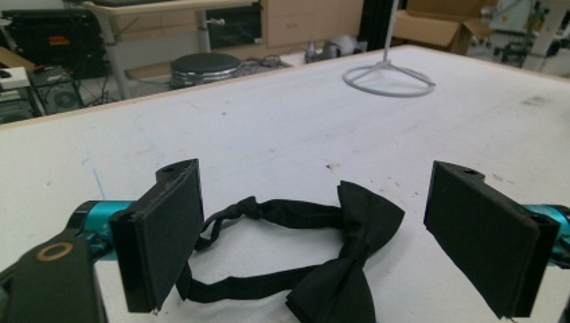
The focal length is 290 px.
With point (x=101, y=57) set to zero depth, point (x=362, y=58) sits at -64.1 inches.
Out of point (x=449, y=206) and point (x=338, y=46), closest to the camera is point (x=449, y=206).
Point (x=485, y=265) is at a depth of 3.0 inches.
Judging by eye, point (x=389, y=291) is 6.4 inches from the camera.
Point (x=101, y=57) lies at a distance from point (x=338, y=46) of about 73.1 inches.
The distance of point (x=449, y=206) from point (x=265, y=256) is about 4.7 inches.
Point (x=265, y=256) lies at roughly 7.1 inches from the camera.
